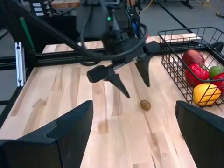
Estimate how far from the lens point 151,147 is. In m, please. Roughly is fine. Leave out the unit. 0.33
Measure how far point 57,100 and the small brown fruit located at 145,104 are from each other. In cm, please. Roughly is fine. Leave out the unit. 26
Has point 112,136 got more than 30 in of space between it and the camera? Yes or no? No
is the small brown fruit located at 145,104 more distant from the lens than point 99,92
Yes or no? No
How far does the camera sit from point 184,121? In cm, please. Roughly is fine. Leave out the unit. 9
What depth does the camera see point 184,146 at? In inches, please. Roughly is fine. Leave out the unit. 13
